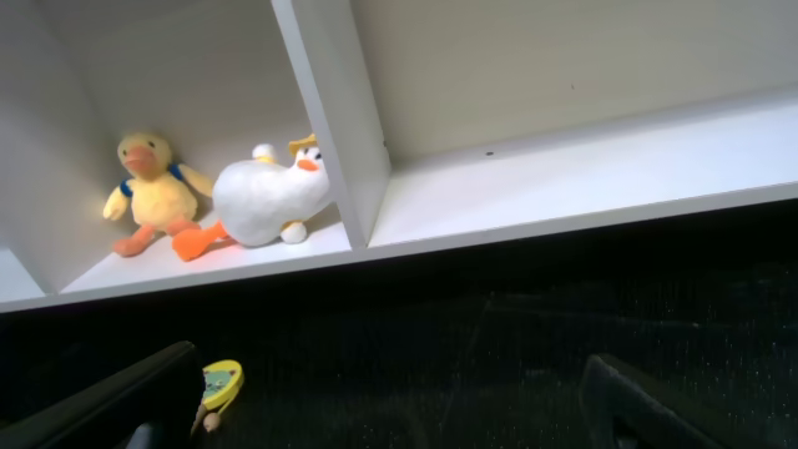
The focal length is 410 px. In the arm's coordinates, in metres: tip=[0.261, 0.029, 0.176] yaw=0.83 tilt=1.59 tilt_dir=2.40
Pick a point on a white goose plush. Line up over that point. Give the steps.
White goose plush: pixel (266, 197)
Where the gripper would land: below the picture
Gap right in the picture ≈ -0.125 m
Gap up in the picture ≈ 0.238 m
Picture right, in the arm's axes = (cos(yaw), sin(yaw)) = (cos(0.83), sin(0.83)) = (0.675, 0.738)
Picture up, in the arm's axes = (-sin(yaw), cos(yaw)) = (-0.738, 0.675)
Move = gap right × picture right + gap up × picture up = -0.125 × (0.675, 0.738) + 0.238 × (-0.738, 0.675) = (-0.260, 0.068) m
Goal = tip + move = (0.261, 0.029) + (-0.260, 0.068) = (0.001, 0.097) m
Distance to move = √((-0.260)² + 0.068²) = 0.269 m
Lined up already (within 0.02 m)? 0.269 ≥ 0.02, so no
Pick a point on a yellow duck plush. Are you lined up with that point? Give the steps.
Yellow duck plush: pixel (147, 187)
Where the gripper would land: below the picture
Gap right in the picture ≈ -0.288 m
Gap up in the picture ≈ 0.327 m
Picture right, in the arm's axes = (cos(yaw), sin(yaw)) = (cos(0.83), sin(0.83)) = (0.675, 0.738)
Picture up, in the arm's axes = (-sin(yaw), cos(yaw)) = (-0.738, 0.675)
Move = gap right × picture right + gap up × picture up = -0.288 × (0.675, 0.738) + 0.327 × (-0.738, 0.675) = (-0.436, 0.008) m
Goal = tip + move = (0.261, 0.029) + (-0.436, 0.008) = (-0.175, 0.037) m
Distance to move = √((-0.436)² + 0.008²) = 0.436 m
Lined up (within 0.02 m)? 0.436 ≥ 0.02, so no
